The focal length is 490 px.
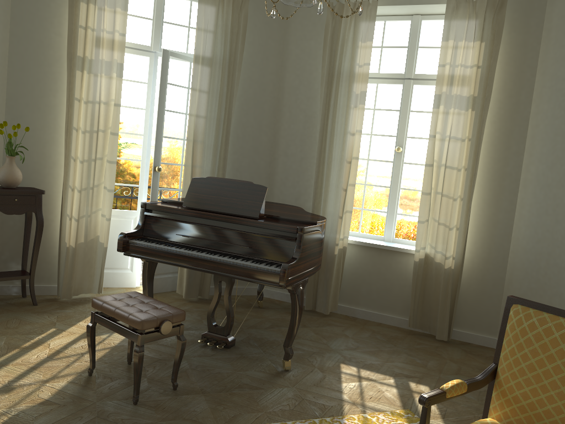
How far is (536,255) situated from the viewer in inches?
179

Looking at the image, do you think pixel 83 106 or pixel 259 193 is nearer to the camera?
pixel 259 193

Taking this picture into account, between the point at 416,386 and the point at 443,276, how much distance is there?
1.40 m

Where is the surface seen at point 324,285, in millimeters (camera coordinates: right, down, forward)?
(462, 811, 5428)

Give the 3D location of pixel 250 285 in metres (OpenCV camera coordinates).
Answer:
(-0.38, 0.89, 5.93)

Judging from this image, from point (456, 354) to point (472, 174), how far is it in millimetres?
1742

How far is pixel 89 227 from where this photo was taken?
505 centimetres

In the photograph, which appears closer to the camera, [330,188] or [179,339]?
[179,339]

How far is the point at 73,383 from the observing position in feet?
10.7

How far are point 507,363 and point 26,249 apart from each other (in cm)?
443

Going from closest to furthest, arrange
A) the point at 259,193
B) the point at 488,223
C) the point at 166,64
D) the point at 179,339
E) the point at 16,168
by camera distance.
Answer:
1. the point at 179,339
2. the point at 259,193
3. the point at 16,168
4. the point at 488,223
5. the point at 166,64

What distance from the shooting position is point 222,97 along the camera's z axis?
210 inches

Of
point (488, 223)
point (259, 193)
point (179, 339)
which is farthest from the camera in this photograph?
point (488, 223)

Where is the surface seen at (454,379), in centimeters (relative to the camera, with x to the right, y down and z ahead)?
(142, 138, 404)

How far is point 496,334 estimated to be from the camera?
493cm

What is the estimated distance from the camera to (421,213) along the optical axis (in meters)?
5.00

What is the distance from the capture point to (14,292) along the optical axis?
16.3ft

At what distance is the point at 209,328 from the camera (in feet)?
14.0

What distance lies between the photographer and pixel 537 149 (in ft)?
15.2

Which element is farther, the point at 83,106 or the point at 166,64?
the point at 166,64

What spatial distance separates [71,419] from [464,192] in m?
3.87

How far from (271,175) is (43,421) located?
3.67 metres

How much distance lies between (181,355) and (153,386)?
12.1 inches
